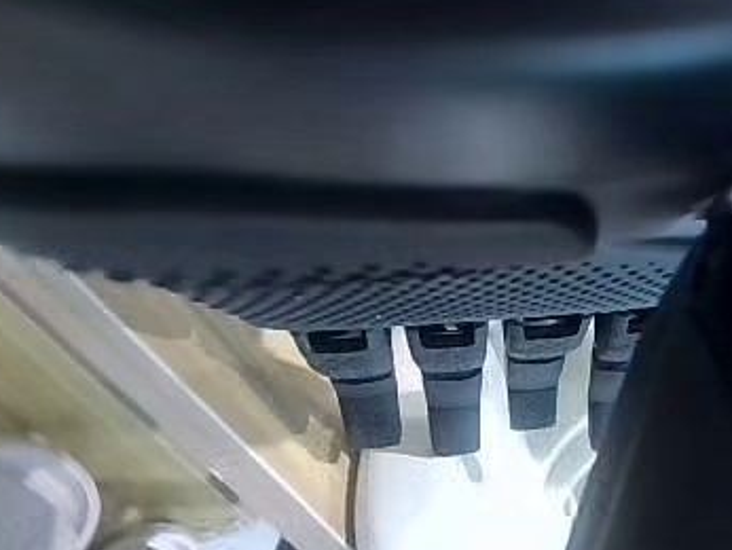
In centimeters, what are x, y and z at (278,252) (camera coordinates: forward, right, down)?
(7.1, -0.9, -0.2)

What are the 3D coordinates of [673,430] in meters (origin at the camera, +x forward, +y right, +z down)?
(0.057, 0.029, 0.015)

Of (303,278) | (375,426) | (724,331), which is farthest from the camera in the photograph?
(375,426)

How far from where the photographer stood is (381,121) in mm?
56

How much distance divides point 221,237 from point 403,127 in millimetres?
23

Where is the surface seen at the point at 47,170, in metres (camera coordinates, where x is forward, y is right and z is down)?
(0.064, -0.026, -0.008)

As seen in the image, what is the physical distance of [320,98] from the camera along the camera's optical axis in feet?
0.18

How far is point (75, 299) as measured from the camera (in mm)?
192

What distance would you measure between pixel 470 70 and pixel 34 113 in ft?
0.12

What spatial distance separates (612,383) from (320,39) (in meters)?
0.09

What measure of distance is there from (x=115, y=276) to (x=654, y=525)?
6.3cm

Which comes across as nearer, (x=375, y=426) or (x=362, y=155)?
(x=362, y=155)

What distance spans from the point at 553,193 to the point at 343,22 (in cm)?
2.2

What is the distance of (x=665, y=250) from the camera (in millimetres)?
67

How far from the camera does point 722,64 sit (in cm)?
4.7

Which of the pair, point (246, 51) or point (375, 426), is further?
point (375, 426)

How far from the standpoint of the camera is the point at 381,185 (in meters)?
0.06

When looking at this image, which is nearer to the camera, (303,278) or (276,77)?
(276,77)

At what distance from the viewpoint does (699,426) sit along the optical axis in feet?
0.18

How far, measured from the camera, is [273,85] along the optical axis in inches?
2.20

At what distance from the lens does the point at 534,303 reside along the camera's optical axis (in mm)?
86

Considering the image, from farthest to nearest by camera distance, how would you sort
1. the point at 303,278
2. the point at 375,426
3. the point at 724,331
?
the point at 375,426 > the point at 303,278 > the point at 724,331
